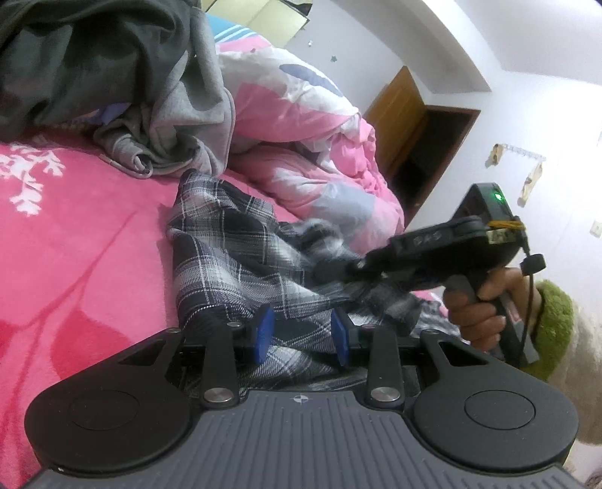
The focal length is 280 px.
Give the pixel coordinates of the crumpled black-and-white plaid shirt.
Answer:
[225, 256]

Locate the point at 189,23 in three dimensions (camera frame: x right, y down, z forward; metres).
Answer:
(-0.150, -0.299, 0.261)

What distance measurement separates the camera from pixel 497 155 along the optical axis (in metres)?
1.687

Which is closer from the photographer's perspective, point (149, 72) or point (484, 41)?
point (149, 72)

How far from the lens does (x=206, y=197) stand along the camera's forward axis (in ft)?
0.672

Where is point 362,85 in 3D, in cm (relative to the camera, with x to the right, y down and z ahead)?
(57.3, -158.8, 238.0)

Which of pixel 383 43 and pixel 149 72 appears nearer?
pixel 149 72

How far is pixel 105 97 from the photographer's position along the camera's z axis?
0.665ft

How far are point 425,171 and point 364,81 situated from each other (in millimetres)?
1062

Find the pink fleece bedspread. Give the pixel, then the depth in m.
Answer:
[82, 240], 0.132 m

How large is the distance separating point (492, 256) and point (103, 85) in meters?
0.388

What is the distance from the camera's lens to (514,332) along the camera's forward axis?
0.184 m

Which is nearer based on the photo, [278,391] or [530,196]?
[278,391]

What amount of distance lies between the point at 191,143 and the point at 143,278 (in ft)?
0.901

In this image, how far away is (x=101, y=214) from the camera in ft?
0.553

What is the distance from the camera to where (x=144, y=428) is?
45mm

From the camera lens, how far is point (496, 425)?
0.140ft

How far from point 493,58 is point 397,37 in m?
1.013

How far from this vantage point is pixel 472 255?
0.641 ft
